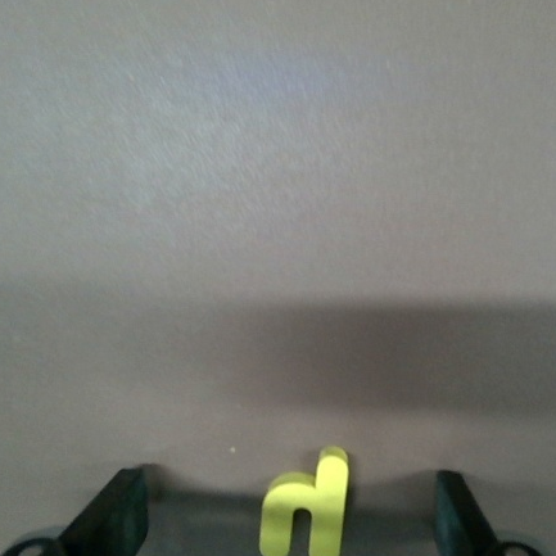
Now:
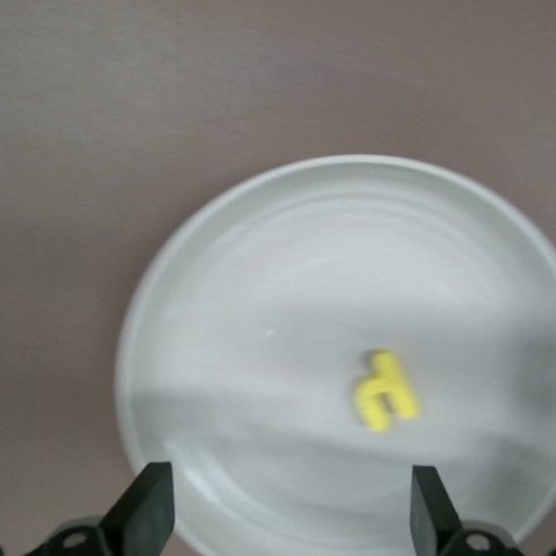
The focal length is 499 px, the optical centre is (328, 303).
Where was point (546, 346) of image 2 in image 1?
out of view
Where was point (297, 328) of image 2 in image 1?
out of view
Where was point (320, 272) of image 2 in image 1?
out of view
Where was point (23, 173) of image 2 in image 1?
out of view
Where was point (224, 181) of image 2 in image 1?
out of view
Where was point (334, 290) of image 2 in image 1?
out of view
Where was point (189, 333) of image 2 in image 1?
out of view
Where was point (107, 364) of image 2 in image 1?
out of view
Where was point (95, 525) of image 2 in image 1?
on the gripper
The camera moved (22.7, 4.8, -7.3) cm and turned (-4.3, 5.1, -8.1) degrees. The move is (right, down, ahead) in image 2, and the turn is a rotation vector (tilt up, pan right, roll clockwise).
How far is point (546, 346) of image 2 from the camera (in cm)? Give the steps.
In image 1: out of view, so can't triangulate
Estimated depth ≈ 21.4 cm
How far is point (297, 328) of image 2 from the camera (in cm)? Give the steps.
In image 1: out of view, so can't triangulate
Estimated depth ≈ 22.4 cm
